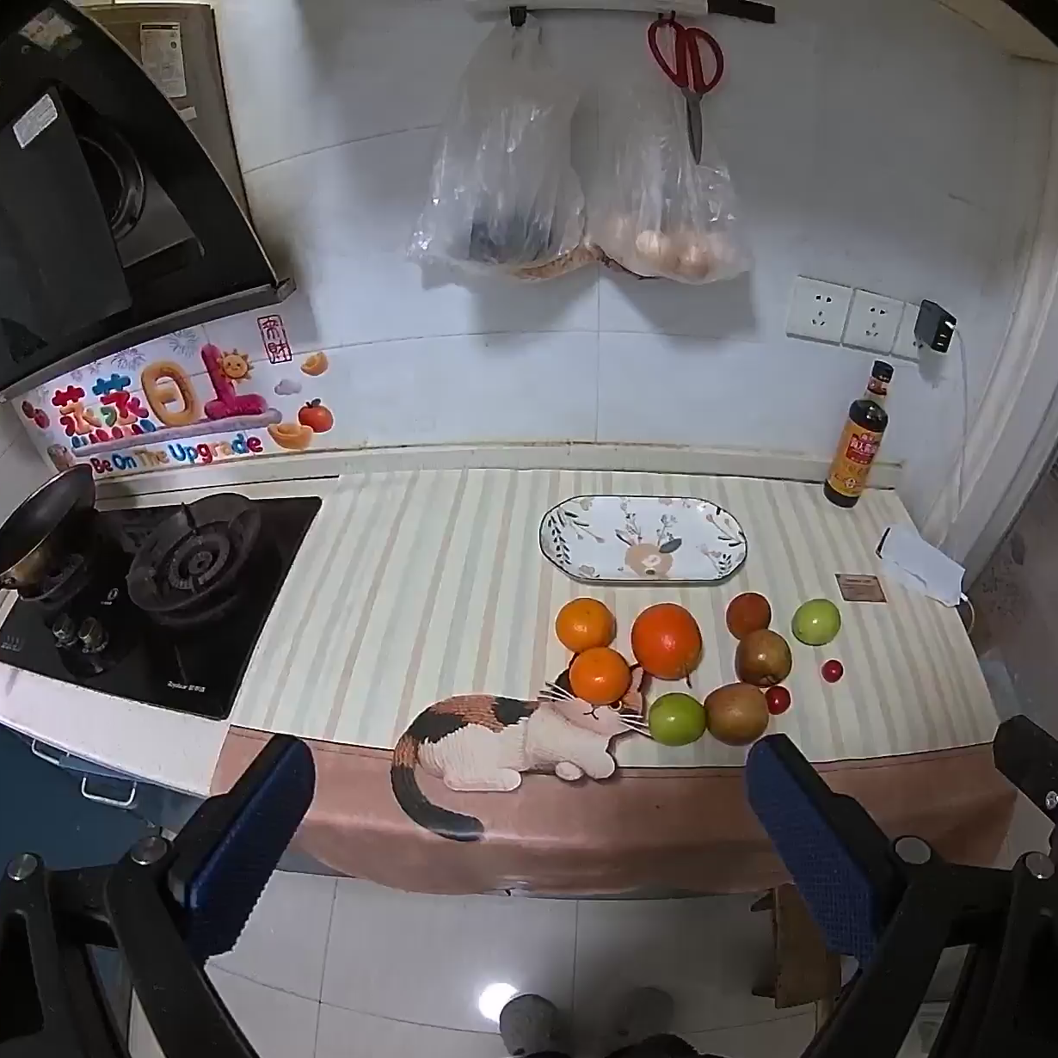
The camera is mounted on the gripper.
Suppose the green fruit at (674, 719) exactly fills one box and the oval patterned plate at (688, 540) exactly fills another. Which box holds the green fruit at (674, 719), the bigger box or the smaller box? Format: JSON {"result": "the smaller box"}
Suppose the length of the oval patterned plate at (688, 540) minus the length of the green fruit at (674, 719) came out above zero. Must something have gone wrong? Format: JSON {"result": "no"}
